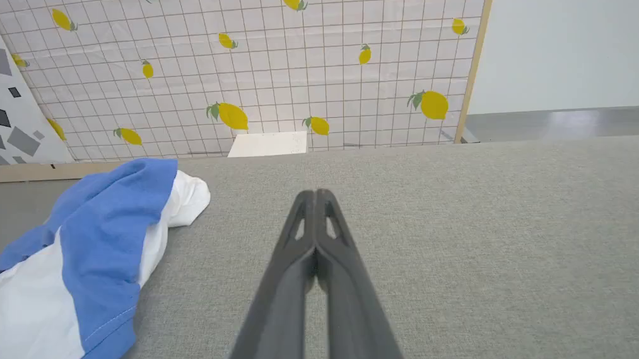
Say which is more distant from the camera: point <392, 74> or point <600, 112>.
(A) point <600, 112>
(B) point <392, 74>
A
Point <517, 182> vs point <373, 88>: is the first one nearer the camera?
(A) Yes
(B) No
A
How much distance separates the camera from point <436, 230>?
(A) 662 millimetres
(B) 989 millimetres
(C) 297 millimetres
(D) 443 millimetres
C
